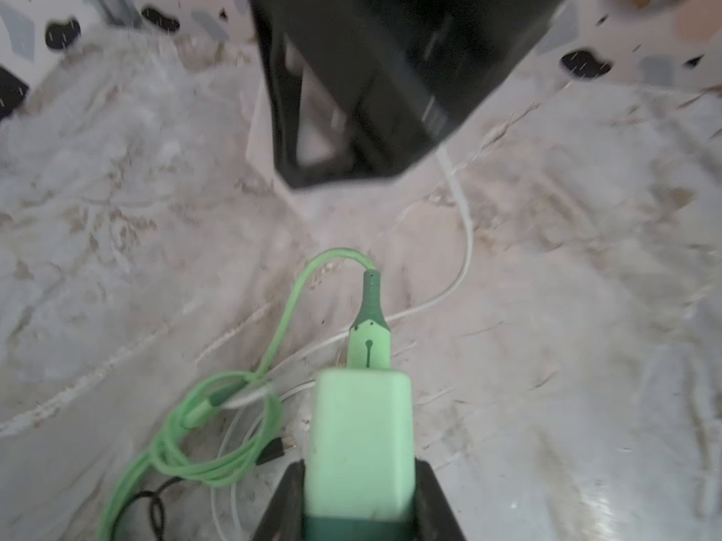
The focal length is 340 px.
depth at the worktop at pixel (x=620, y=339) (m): 0.209
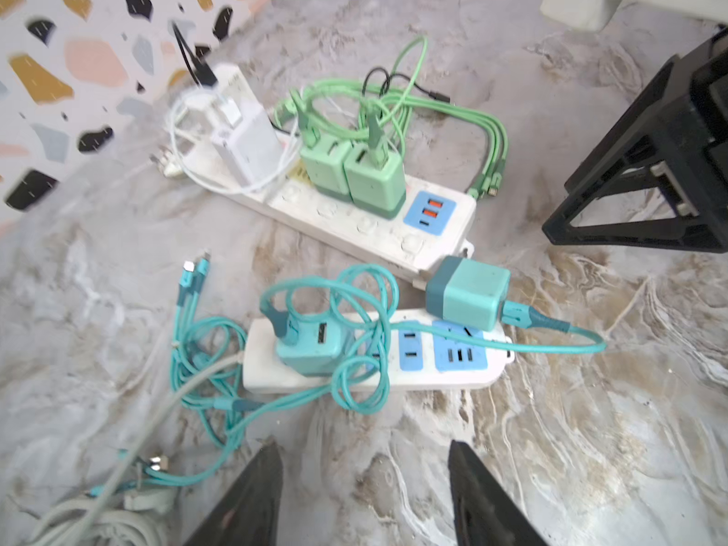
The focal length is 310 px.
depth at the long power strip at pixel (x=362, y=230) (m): 0.255
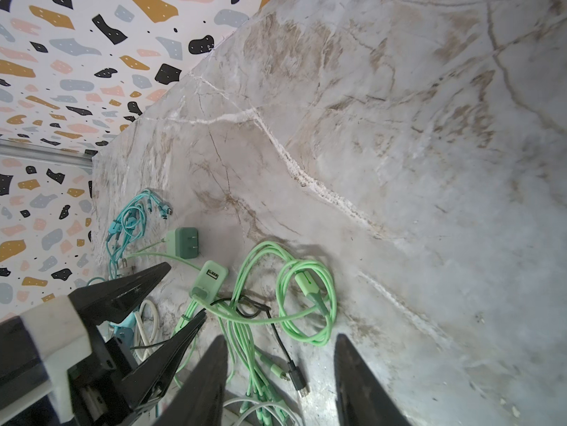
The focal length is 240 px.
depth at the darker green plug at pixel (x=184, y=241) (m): 0.324
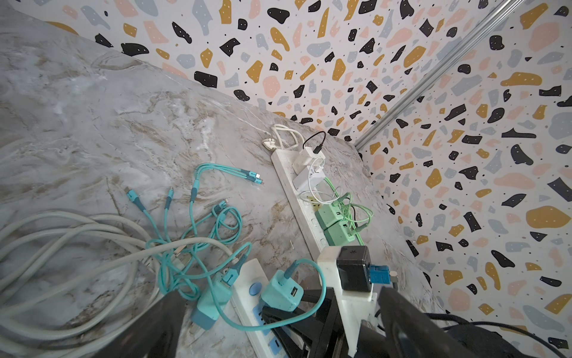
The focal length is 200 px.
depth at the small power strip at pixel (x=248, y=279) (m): 0.277
